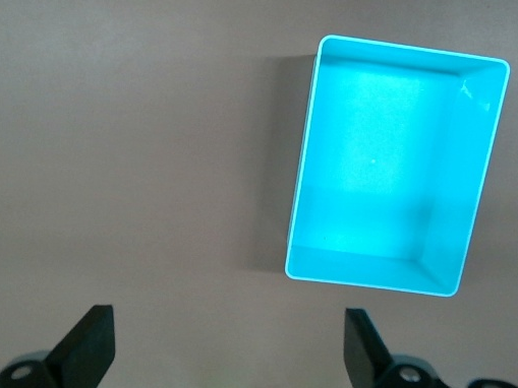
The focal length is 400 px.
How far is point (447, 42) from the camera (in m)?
0.581
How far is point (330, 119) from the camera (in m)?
0.602
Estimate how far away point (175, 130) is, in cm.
60.1
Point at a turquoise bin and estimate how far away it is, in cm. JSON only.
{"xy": [402, 117], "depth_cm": 60.2}
